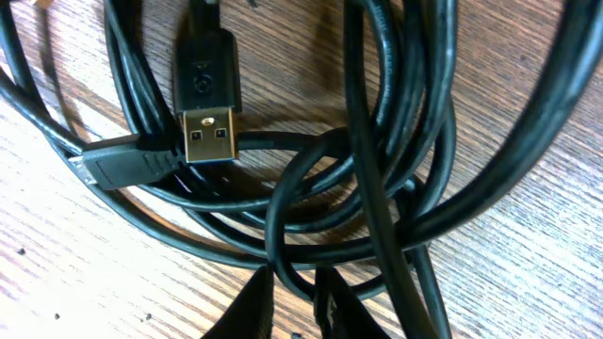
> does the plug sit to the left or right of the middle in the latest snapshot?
Left
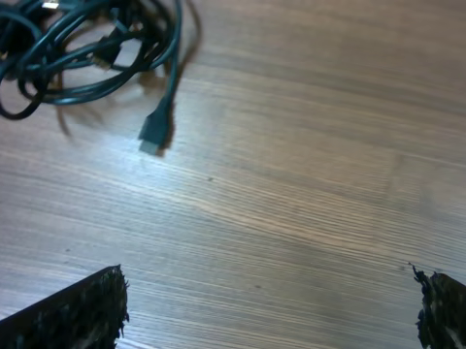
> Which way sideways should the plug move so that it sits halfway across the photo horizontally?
Right
